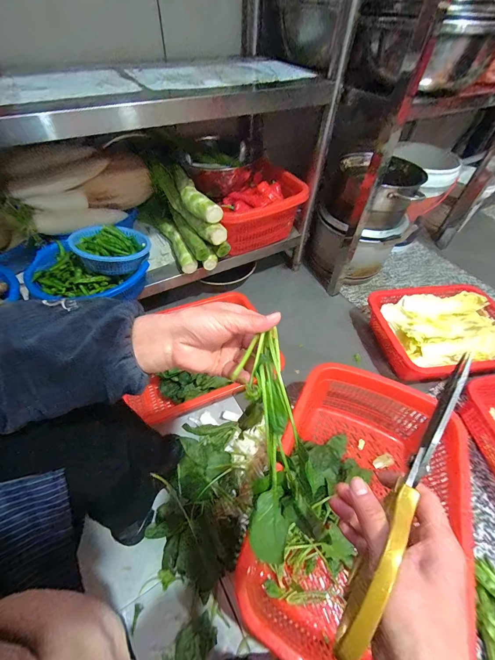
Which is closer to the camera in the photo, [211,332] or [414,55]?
[211,332]

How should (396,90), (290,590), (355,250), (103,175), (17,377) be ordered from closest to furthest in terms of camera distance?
(17,377) < (290,590) < (396,90) < (103,175) < (355,250)

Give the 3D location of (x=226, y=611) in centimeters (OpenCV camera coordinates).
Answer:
(-4.1, 54.4, 54.5)

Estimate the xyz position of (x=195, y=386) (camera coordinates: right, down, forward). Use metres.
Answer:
(-0.139, 0.151, 0.748)

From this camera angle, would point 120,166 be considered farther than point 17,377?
Yes

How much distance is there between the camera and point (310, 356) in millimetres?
927

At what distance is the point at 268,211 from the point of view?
86.9cm

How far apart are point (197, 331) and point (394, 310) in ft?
2.77

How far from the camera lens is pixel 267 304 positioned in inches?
41.58

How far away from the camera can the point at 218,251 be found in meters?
0.88

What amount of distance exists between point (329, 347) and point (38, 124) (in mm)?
903

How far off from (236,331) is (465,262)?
169.8cm

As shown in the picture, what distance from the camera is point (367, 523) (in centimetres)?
19.4

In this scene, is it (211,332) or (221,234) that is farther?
(221,234)

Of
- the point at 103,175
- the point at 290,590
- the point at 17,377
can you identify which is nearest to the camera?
the point at 17,377

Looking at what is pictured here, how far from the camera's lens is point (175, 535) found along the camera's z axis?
1.974 ft

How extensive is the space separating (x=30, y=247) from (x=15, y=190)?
0.16m

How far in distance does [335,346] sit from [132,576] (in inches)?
31.41

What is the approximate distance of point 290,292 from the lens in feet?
3.67

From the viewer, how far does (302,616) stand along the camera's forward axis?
0.54 metres

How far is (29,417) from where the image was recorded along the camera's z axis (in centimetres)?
28.6

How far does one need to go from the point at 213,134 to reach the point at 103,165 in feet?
1.39

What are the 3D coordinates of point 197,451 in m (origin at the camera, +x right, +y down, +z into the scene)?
(-0.126, 0.308, 0.713)
